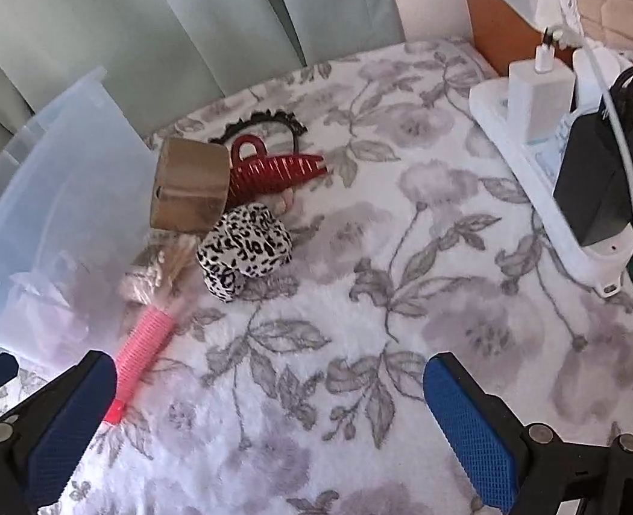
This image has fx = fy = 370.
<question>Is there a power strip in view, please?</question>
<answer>Yes, there is.</answer>
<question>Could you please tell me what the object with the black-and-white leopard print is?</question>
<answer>A scrunchie</answer>
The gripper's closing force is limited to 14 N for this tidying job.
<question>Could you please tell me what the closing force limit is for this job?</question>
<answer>14 N</answer>
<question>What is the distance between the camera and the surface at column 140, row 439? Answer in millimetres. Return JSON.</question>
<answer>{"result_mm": 238}</answer>
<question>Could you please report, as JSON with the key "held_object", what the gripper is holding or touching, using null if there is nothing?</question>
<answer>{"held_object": null}</answer>
